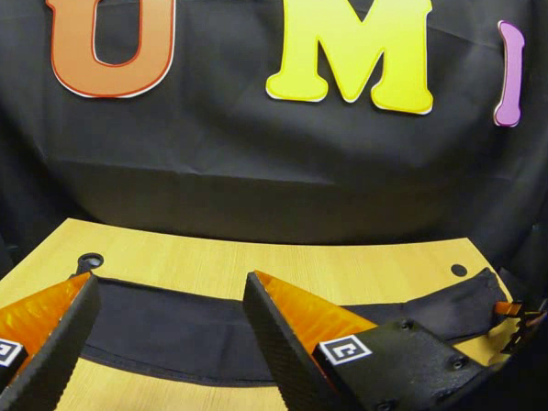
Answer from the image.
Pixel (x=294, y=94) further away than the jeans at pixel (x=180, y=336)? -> yes
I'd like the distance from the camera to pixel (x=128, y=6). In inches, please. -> The depth is 15 in.
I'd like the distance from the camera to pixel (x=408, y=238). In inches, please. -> About 28 in.
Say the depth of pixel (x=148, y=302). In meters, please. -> Maybe 0.45 m.
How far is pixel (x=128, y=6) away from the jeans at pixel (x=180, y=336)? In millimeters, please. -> Somewhere around 684 mm.
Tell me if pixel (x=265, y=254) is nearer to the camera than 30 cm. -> no
